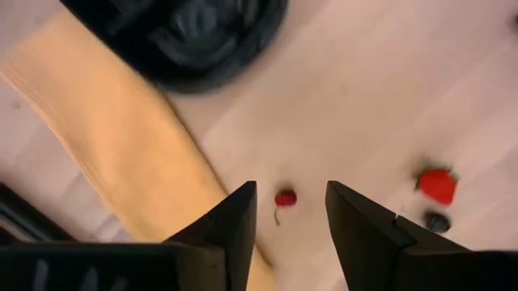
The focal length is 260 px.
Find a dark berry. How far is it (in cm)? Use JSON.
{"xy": [438, 221], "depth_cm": 27.3}
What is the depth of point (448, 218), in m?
0.29
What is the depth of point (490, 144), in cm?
26.6
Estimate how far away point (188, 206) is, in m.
0.28
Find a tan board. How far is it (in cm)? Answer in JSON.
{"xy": [121, 138], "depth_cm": 25.5}
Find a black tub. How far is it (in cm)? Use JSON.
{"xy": [202, 32], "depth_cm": 24.6}
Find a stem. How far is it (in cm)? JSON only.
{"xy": [276, 217], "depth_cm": 29.1}
